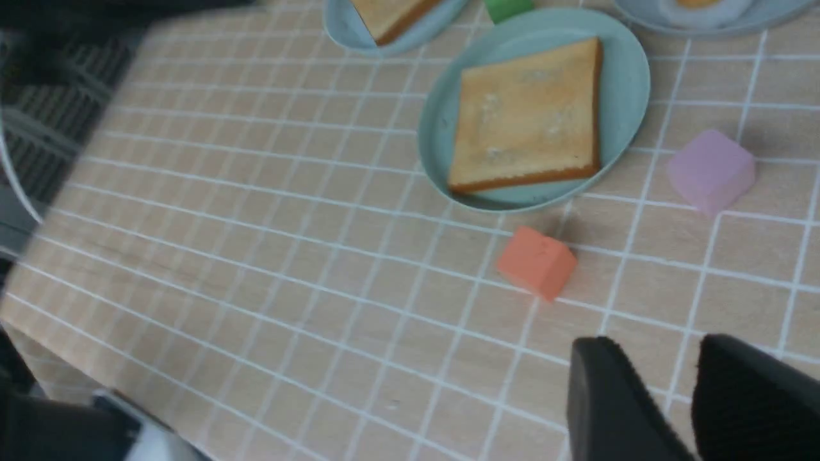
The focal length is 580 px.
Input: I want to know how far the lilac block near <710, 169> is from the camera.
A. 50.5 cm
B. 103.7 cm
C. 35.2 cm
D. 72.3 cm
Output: C
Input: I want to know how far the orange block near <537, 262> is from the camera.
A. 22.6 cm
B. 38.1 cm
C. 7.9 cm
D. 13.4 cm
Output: B
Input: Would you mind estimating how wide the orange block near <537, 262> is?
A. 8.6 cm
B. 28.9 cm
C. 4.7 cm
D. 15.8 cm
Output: C
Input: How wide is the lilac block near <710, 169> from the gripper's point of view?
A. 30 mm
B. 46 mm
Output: B
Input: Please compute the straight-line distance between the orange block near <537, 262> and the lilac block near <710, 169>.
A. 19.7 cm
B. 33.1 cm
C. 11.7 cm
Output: C
